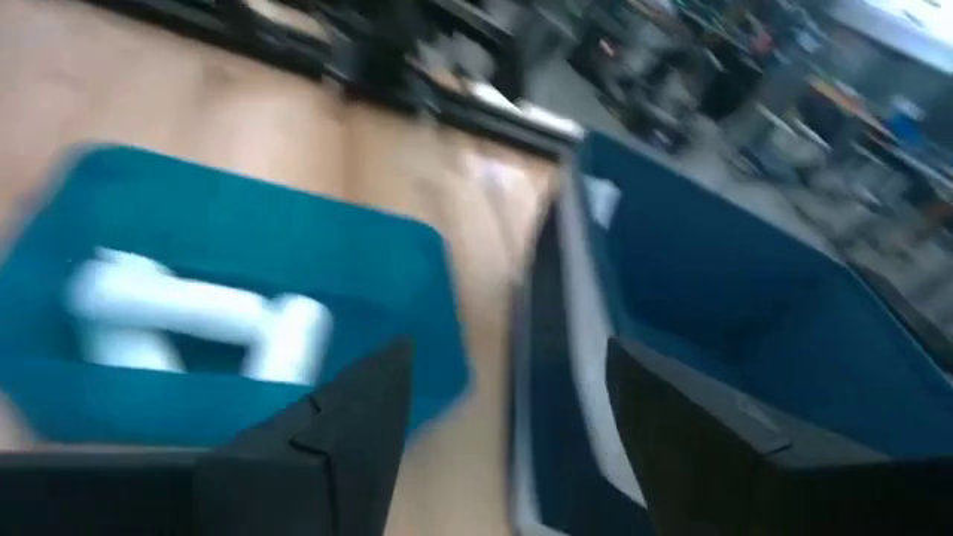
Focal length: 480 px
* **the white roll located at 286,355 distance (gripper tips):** 0.170 m.
